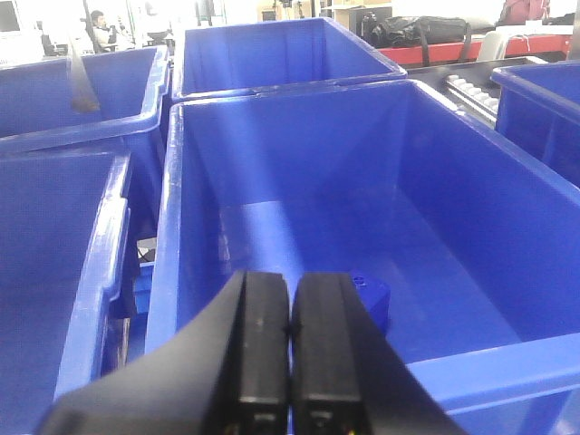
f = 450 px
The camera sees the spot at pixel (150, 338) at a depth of 26.5 cm.
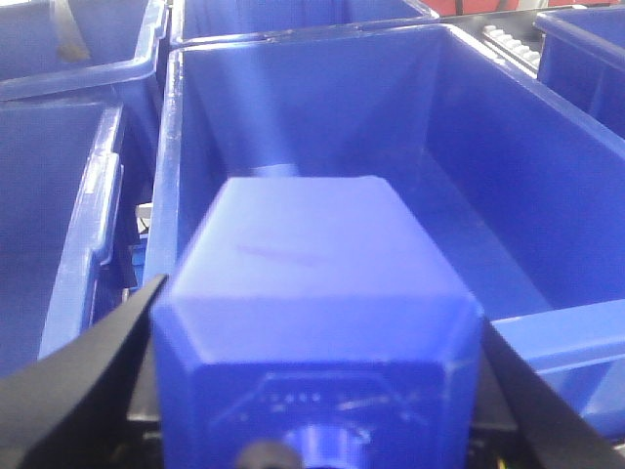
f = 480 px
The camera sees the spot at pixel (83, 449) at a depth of 6.8 cm.
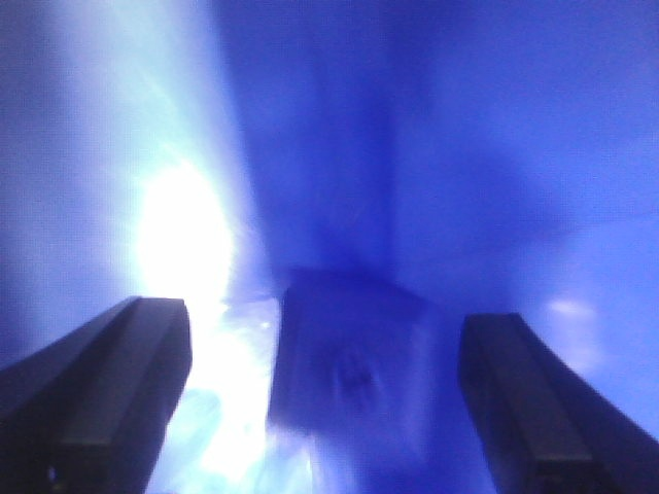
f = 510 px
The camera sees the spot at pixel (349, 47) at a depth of 23.2 cm.
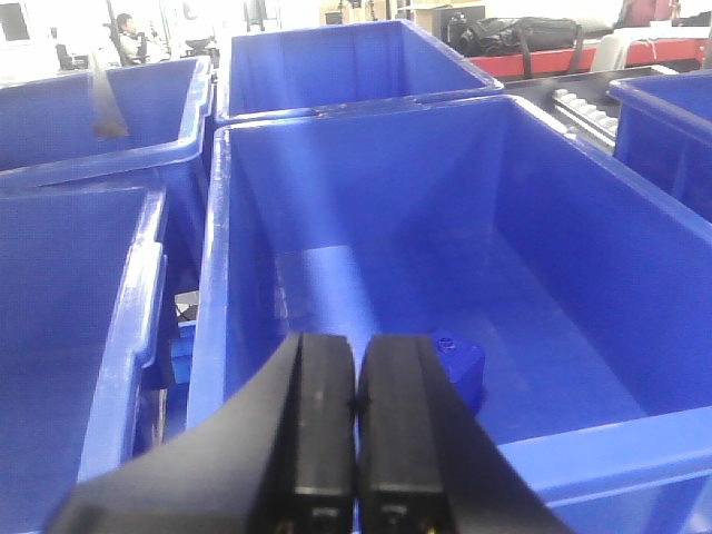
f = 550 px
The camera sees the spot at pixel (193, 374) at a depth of 29.2 cm.
